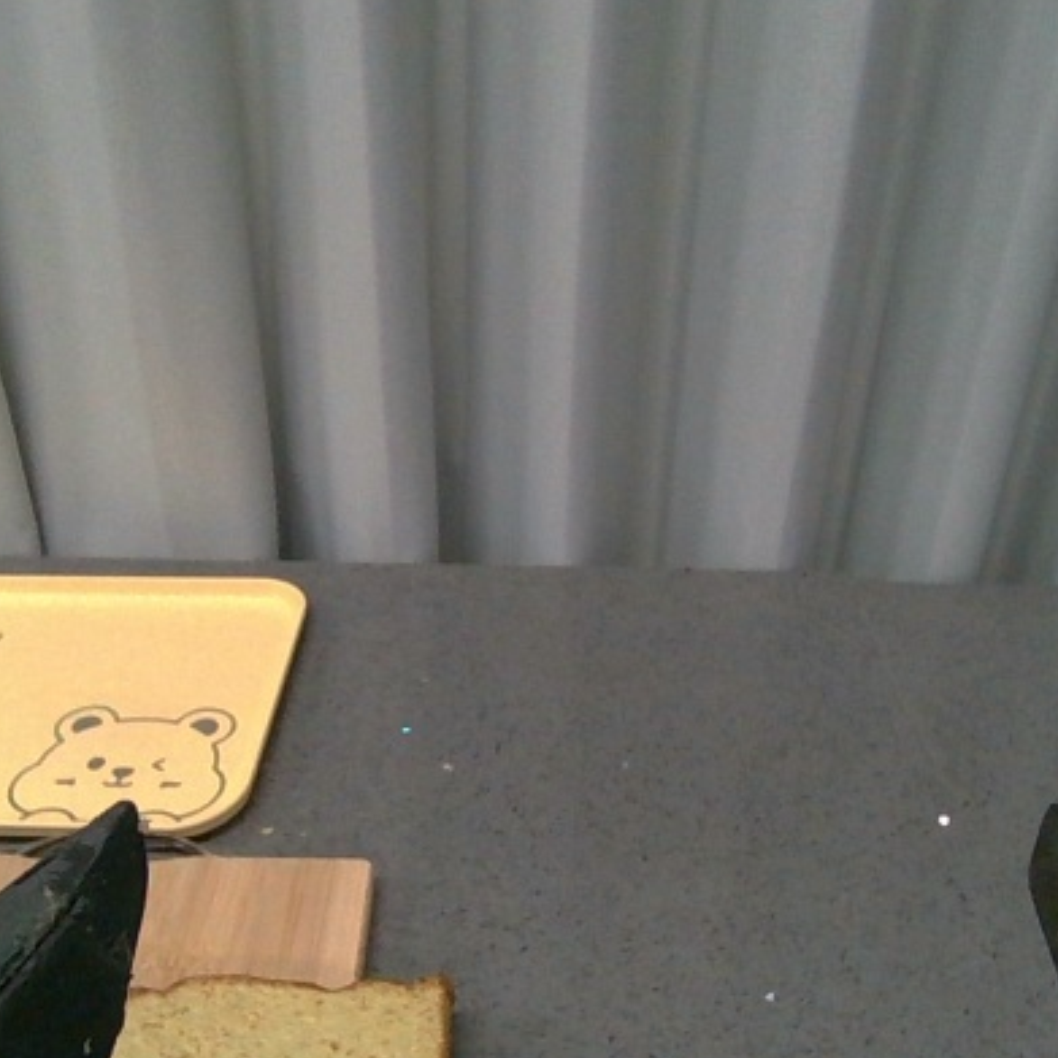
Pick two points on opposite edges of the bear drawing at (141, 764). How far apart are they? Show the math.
Real size: about 9.6 cm
Edges: (31, 764), (217, 764)
Size in pixels = 217 - 31 = 186 px
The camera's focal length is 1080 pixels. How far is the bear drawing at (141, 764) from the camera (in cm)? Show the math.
Distance = focal length * real size / size in pixels = 1080 * 9.6 / 186 = 55.7 cm
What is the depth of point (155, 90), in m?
0.580
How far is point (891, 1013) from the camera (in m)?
0.415
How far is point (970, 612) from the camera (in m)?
0.682
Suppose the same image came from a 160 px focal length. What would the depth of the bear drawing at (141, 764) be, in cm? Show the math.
Distance = focal length * real size / size in pixels = 160 * 9.6 / 186 = 8.3 cm
